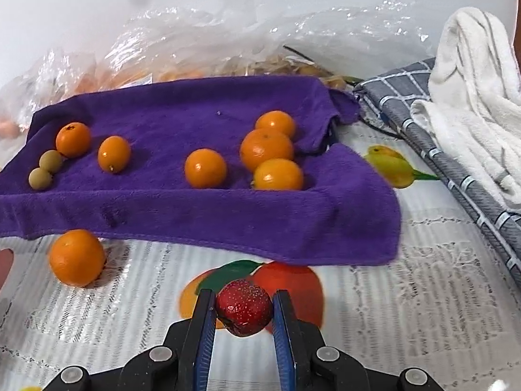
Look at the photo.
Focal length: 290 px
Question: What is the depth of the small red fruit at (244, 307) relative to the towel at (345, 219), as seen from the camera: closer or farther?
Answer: closer

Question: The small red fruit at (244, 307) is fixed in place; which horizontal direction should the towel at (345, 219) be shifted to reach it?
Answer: left

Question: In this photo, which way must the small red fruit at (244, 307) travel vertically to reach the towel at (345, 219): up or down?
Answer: up

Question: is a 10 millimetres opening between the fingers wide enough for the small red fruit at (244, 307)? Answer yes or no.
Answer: no

